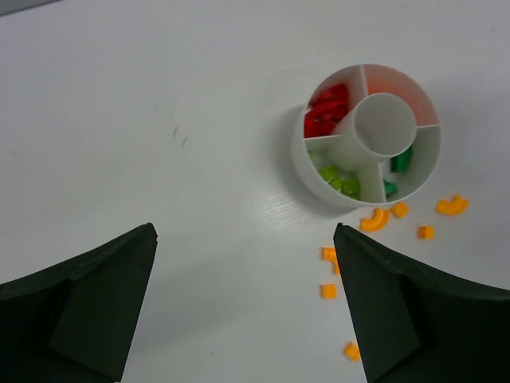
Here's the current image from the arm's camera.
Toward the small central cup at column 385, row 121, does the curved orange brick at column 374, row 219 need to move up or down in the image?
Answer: up
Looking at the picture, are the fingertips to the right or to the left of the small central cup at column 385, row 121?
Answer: left
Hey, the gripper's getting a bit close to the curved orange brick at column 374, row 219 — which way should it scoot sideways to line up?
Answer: right
